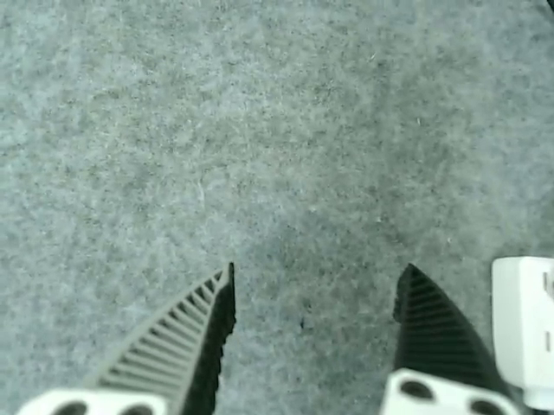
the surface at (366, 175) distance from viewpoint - 0.170 metres
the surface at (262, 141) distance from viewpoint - 0.171 metres
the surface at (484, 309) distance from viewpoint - 0.163 metres
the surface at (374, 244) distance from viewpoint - 0.165 metres
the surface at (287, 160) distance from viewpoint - 0.170 metres
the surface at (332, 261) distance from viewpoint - 0.163 metres
